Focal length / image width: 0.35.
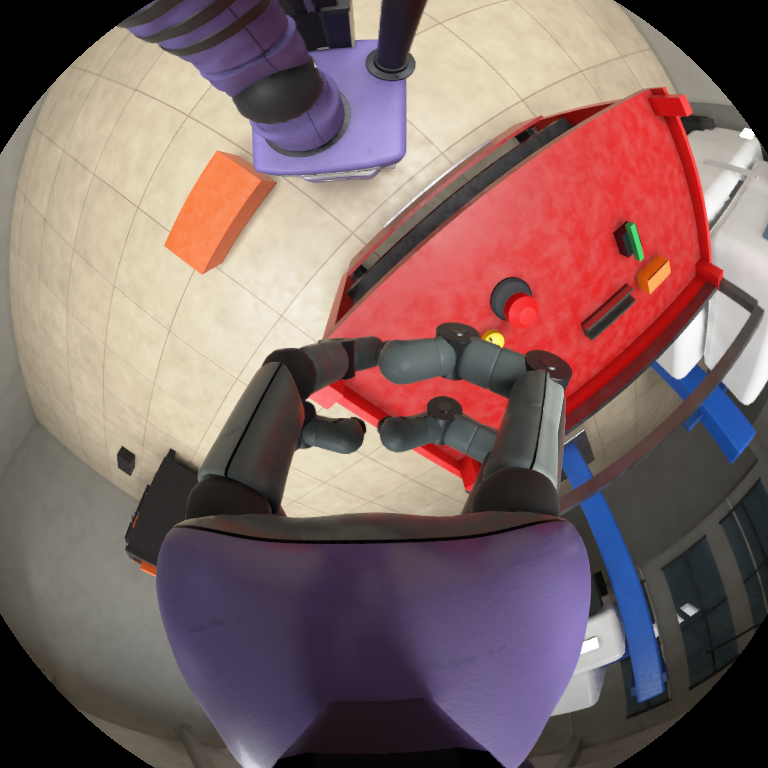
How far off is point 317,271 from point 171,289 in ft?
3.105

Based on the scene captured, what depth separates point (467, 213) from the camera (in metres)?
0.443

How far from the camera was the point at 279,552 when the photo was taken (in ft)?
0.097

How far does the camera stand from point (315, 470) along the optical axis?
7.604ft

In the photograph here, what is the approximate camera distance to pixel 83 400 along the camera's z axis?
1653mm

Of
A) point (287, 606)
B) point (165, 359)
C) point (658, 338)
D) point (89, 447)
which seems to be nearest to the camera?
point (287, 606)

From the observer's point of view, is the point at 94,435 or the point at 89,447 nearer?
the point at 94,435

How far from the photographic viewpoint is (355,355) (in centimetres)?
11.5

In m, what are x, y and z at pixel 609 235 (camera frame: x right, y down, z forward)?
(0.574, -0.378, 0.440)

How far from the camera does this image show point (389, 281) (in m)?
0.532

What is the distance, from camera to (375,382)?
0.693 meters

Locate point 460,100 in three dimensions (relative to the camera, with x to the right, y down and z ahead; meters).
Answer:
(0.359, -1.331, 0.721)

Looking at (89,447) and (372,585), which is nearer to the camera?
(372,585)

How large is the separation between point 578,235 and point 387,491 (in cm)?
263.1

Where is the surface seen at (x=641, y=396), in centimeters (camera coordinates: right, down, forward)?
(290.6, 14.1, 205.5)

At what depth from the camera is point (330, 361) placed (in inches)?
3.70

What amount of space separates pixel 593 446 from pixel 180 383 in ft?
13.871

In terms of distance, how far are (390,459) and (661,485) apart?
391.8 centimetres

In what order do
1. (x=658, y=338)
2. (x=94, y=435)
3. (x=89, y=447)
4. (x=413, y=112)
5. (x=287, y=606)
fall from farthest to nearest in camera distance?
(x=89, y=447) > (x=94, y=435) > (x=413, y=112) > (x=658, y=338) > (x=287, y=606)

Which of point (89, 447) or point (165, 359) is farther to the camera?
point (89, 447)

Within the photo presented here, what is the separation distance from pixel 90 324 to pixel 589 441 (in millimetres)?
5021

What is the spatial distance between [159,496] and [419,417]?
2.843 meters

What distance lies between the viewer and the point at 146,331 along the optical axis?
52.74 inches
